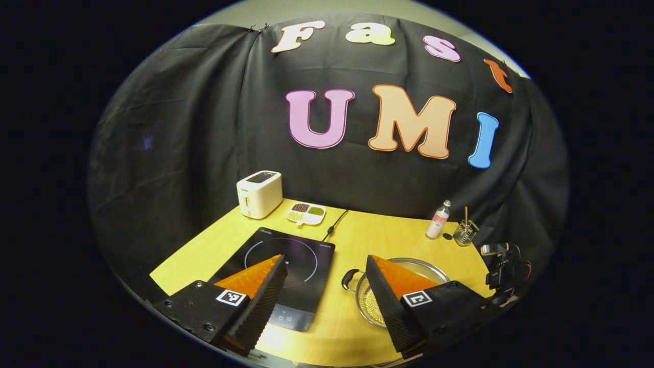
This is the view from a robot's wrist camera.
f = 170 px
### Need depth of the point at [216, 252] from the camera. (Unit: millimetres) Format: JSON
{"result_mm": 374}

### Which has the lower depth value, the point at [196, 199] or the point at [237, 196]? Format: JSON
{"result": "point at [196, 199]"}

### Which is the closer of the two, the point at [332, 72] or the point at [212, 160]? Format: JSON
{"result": "point at [332, 72]"}

### Distance of the point at [257, 72] from the lens in millimetres? Format: JSON
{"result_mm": 560}

### Report the depth value at the point at [287, 220]. (Unit: millimetres) Format: JSON
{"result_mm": 601}

### Say how far the point at [196, 199] is from the point at [212, 160]. (Unit: millimetres) Format: JSON
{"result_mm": 234}

